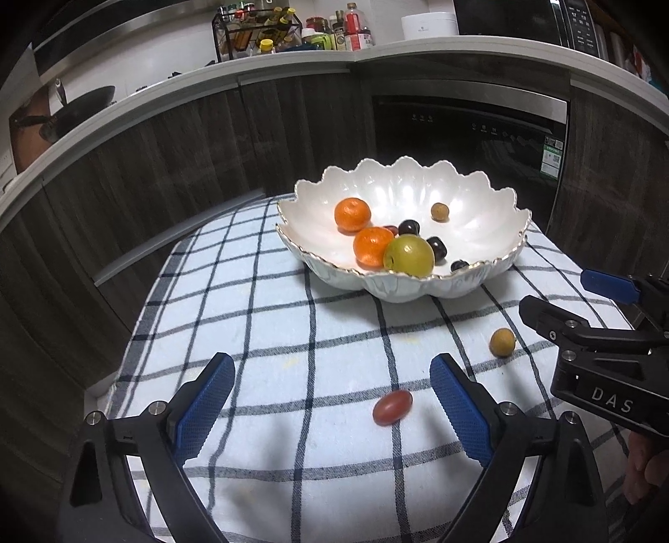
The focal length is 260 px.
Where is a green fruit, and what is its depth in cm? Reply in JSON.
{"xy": [409, 255], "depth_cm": 21.4}
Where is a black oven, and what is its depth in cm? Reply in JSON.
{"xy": [507, 133], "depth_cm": 39.1}
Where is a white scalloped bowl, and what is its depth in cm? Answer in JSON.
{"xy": [484, 229], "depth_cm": 27.7}
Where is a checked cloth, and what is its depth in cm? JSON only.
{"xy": [296, 463], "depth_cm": 13.7}
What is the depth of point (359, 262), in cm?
27.3
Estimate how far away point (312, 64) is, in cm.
54.1
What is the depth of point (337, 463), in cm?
13.5
